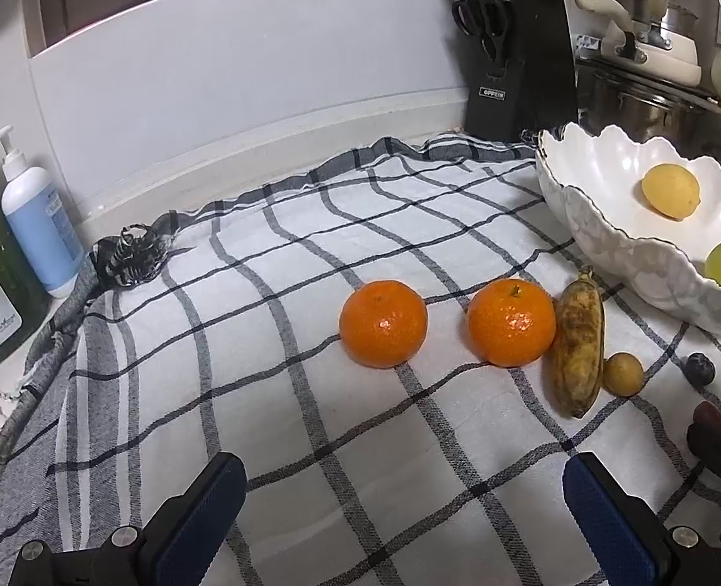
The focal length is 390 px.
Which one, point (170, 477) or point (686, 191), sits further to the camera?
point (686, 191)

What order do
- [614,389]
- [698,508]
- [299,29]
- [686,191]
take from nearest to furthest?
[698,508] < [614,389] < [686,191] < [299,29]

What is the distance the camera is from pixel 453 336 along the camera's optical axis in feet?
0.70

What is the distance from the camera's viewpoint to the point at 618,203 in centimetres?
31.0

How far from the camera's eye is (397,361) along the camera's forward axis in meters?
0.19

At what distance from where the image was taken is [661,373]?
0.558 ft

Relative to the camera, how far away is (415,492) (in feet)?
0.48

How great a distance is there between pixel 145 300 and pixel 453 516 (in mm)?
272

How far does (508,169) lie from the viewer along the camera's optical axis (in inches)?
15.01

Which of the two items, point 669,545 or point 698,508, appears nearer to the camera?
point 669,545

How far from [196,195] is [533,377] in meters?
0.38

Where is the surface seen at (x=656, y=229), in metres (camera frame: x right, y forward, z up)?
(0.267, 0.278, 0.070)

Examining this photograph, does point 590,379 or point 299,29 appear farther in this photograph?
point 299,29

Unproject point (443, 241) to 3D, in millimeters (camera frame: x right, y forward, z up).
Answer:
(62, 289, 40)

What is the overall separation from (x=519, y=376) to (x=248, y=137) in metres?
0.38

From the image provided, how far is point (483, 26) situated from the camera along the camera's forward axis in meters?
0.37

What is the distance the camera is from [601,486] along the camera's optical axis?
0.239 ft

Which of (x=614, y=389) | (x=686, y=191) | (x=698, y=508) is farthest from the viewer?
(x=686, y=191)

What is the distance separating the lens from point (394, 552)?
12.6 centimetres

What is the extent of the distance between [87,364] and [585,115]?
0.74m

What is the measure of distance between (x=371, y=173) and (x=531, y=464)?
30.7cm

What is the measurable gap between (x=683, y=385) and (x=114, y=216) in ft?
1.70

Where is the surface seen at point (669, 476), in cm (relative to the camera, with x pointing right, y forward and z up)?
(14.5, 12.4, -8.3)
